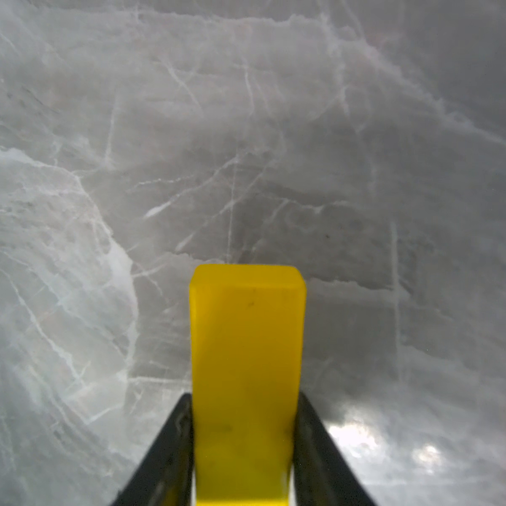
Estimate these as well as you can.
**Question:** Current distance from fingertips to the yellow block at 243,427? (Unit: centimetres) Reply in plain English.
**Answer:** The gap between the jaw tips and the yellow block at 243,427 is about 1.6 cm.

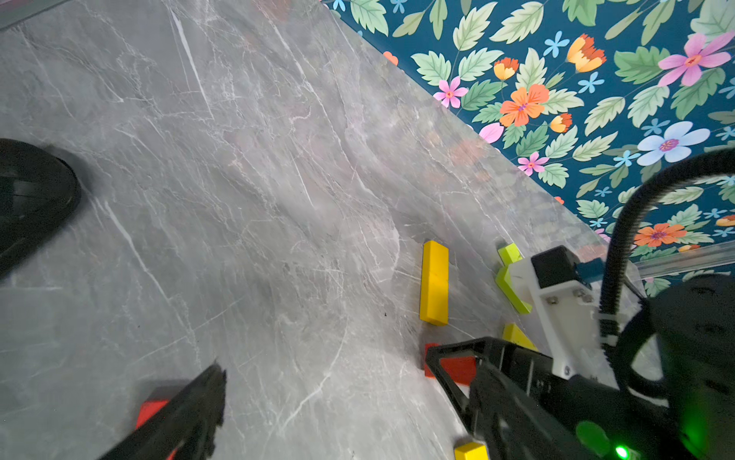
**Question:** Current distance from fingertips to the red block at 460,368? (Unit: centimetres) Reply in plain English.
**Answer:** The gap between the jaw tips and the red block at 460,368 is about 16.4 cm.

